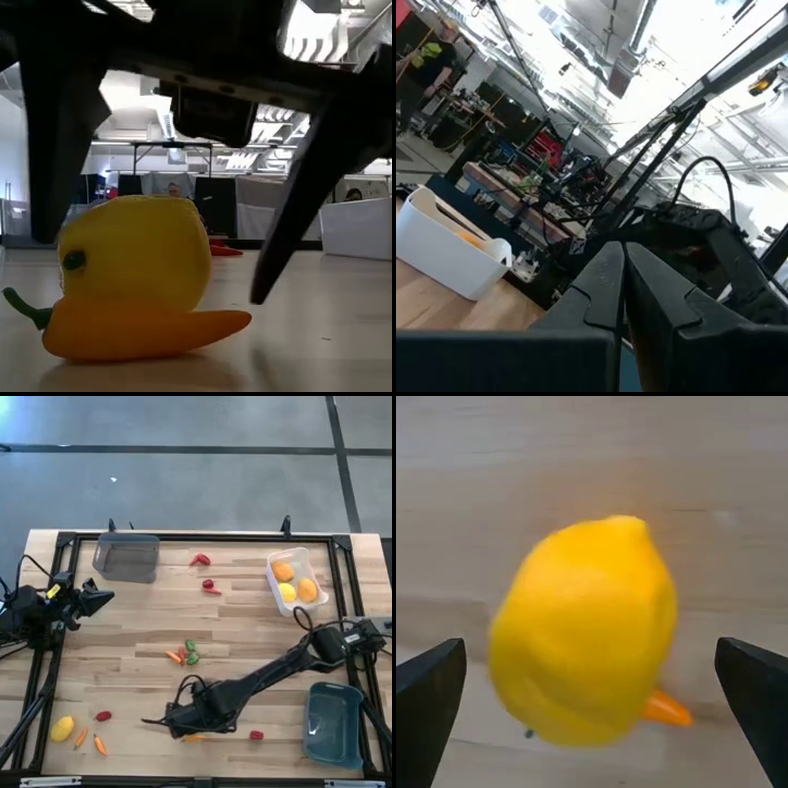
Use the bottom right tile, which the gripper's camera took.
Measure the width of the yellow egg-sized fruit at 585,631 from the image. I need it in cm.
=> 4.8 cm wide.
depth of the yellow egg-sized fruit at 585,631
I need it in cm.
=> Estimated at 7.8 cm.
